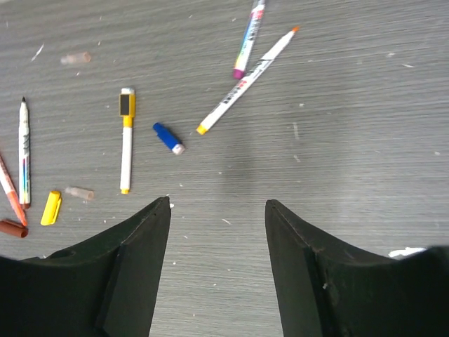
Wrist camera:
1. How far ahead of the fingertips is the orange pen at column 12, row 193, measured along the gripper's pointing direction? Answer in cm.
Estimated 11.3 centimeters.
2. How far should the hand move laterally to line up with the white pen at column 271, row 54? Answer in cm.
I'd say 5.0 centimeters right.
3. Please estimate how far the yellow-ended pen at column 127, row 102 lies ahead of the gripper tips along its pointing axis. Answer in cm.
About 16.0 centimeters along the axis.
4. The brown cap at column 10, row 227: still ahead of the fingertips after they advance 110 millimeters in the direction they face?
no
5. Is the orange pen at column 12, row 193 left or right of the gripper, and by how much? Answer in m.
Roughly 0.255 meters left.
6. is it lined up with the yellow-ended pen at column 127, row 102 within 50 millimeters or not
no
